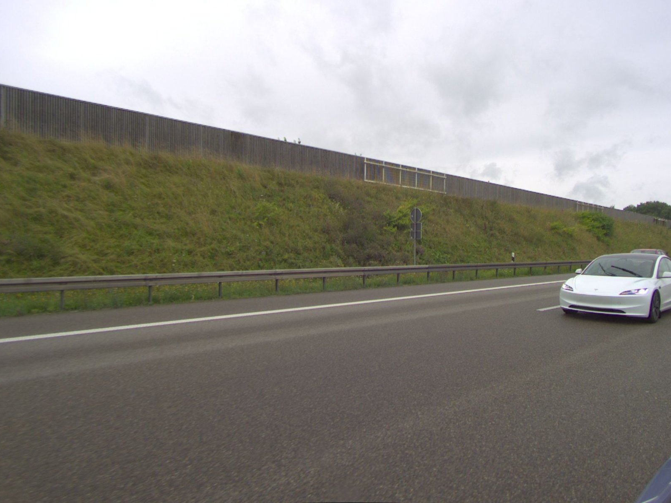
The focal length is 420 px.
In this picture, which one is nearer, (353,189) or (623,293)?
(623,293)

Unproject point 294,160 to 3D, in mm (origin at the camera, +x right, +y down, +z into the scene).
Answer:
(-2849, -6071, 28938)

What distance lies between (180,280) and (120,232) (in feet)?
19.1

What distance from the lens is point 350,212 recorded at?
2540cm

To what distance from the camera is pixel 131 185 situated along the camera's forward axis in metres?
18.9

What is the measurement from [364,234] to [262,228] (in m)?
6.03

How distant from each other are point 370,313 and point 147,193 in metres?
13.8

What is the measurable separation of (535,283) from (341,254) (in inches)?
359

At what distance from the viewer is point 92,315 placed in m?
9.21

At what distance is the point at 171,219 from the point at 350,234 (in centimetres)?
892

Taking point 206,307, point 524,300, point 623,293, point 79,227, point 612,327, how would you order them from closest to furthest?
point 612,327, point 623,293, point 206,307, point 524,300, point 79,227

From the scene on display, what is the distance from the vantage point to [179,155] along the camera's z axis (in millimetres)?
23112

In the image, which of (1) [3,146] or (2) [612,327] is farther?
(1) [3,146]

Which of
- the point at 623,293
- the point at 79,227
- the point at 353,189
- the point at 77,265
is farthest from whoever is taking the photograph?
the point at 353,189

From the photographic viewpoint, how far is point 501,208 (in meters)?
40.6

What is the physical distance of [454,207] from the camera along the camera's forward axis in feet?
114

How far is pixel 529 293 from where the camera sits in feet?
44.8

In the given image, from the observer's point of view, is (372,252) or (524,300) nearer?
(524,300)

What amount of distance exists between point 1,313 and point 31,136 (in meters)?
12.6

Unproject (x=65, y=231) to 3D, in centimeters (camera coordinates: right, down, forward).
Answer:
(-952, -69, 1512)

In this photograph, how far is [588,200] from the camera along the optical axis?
6113 centimetres

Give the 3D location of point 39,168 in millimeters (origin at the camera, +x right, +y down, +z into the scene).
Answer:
(-12061, -3252, 17450)

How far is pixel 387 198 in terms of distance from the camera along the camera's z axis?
98.4ft
